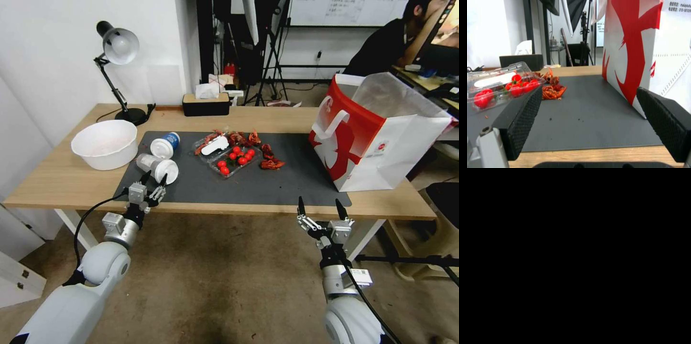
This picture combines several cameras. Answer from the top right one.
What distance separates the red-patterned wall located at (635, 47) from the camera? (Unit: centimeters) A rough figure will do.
It's about 24 cm away.

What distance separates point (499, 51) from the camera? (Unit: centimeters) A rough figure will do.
Maybe 72 cm.

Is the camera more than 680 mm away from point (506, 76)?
No.

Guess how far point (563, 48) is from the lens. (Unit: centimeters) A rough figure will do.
I'd say 224 cm.

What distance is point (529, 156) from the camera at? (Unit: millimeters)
Point (529, 156) sits about 170 mm away.

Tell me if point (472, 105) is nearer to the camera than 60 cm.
Yes.

